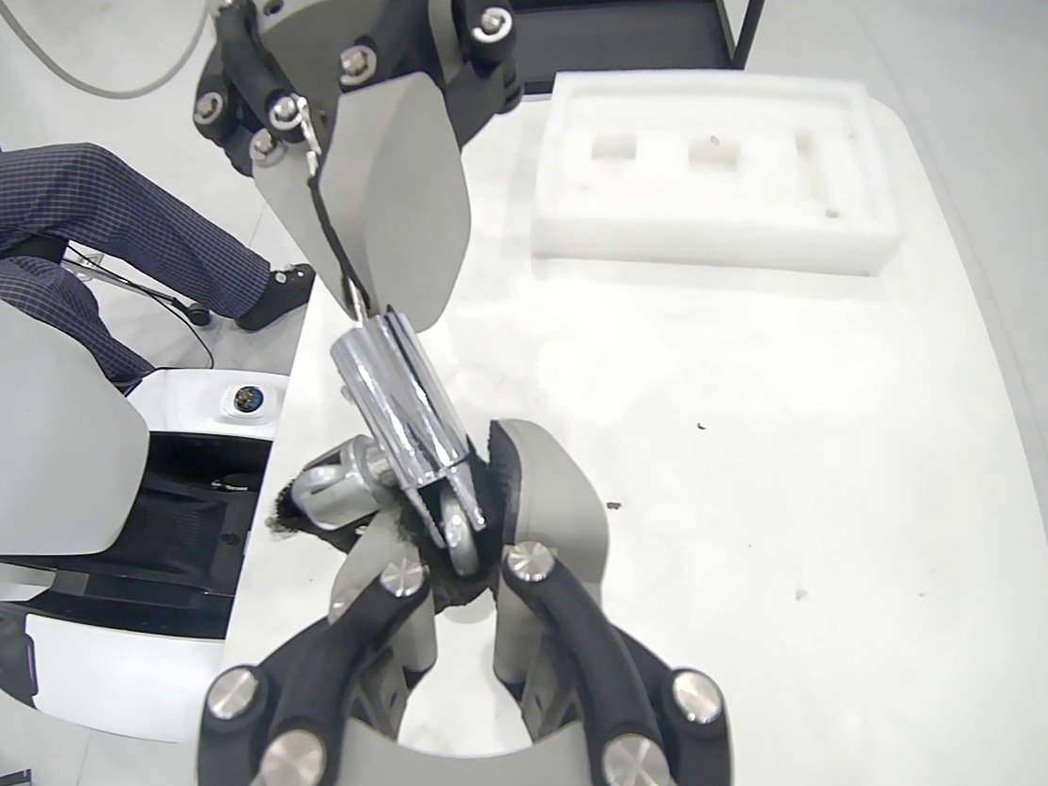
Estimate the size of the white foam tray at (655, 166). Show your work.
True size ≈ 30.0 cm
Edges: (541, 159), (887, 178)
Size in pixels = √((887 - 541)² + (178 - 159)²) = 347 px
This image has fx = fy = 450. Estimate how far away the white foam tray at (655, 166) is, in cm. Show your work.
Distance = focal length · true size / size in pixels = 450 · 30.0 / 347 = 38.9 cm
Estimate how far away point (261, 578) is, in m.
0.36
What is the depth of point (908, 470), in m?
0.31
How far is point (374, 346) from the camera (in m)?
0.10
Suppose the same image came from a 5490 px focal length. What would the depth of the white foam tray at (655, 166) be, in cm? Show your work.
Distance = focal length · true size / size in pixels = 5490 · 30.0 / 347 = 474.6 cm
